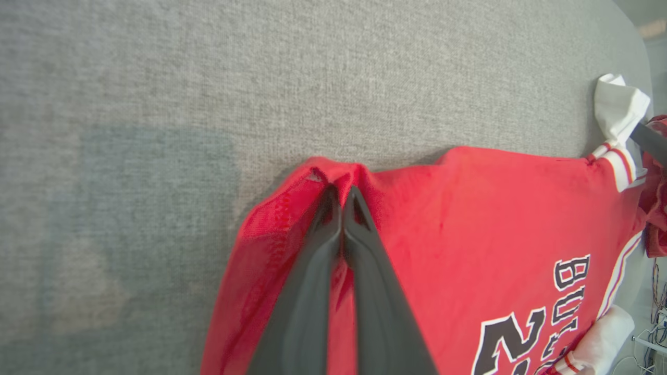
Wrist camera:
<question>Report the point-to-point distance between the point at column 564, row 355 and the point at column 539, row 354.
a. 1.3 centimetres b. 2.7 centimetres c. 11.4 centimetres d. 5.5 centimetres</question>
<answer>d. 5.5 centimetres</answer>
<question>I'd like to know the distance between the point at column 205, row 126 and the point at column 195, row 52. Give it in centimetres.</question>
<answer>2.3 centimetres</answer>
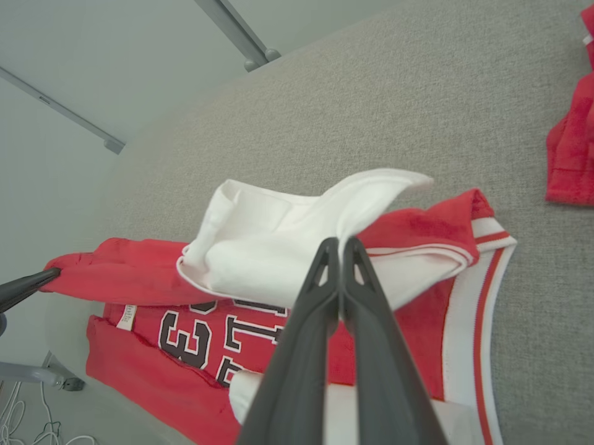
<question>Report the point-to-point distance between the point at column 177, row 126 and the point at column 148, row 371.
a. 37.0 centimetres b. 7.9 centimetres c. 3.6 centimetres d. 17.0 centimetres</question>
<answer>a. 37.0 centimetres</answer>
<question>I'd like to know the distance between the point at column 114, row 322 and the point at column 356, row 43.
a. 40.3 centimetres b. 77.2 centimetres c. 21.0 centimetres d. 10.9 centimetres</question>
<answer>a. 40.3 centimetres</answer>
